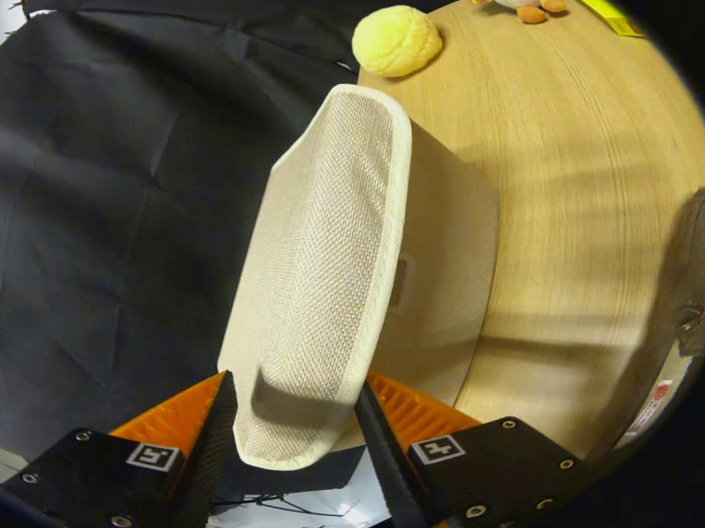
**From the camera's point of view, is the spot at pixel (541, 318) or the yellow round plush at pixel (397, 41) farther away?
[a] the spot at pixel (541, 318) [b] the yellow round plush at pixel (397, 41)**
b

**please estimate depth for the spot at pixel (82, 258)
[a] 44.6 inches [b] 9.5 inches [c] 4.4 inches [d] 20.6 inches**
d

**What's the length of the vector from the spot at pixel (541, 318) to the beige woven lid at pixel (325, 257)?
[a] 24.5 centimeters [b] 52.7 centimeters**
a

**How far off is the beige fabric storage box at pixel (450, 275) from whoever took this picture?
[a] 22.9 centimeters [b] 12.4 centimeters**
a

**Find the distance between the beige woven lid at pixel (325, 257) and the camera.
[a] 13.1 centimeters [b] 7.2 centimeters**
a

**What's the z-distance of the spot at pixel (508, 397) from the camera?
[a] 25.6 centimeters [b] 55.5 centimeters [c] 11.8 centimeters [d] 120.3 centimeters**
a

